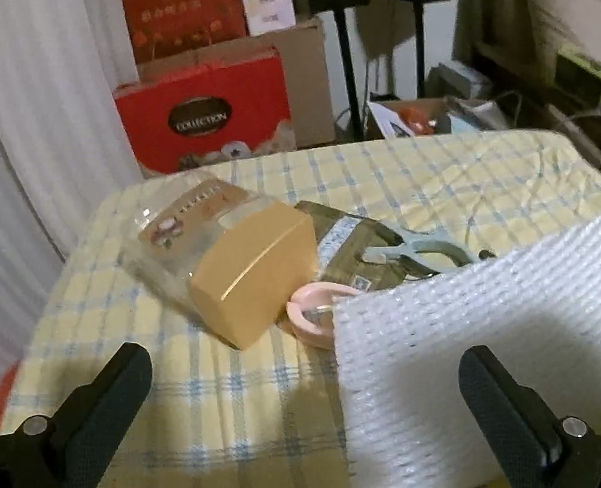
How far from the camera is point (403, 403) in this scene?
16.2cm

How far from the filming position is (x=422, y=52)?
35.49 inches

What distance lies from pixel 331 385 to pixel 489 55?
0.999 meters

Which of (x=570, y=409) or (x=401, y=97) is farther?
(x=401, y=97)

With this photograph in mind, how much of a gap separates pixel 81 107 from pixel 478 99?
0.904 m

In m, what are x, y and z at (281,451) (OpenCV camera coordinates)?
(-0.011, 0.112, 0.177)

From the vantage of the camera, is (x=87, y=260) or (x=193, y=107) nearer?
(x=87, y=260)

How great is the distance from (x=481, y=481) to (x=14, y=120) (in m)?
0.476

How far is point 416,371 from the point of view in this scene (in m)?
0.169

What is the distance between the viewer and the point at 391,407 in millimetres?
162

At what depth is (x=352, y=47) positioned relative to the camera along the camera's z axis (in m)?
1.003

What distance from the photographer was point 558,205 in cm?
28.9

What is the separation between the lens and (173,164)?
65.7 cm

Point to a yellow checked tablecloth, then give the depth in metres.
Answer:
[200, 406], 0.204 metres

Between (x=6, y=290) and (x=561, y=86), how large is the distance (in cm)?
95.9

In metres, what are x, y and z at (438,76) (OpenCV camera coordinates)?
(0.434, -0.528, 1.023)

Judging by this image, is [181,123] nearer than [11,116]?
No

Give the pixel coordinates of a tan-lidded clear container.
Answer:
(242, 275)

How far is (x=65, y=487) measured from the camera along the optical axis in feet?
0.168
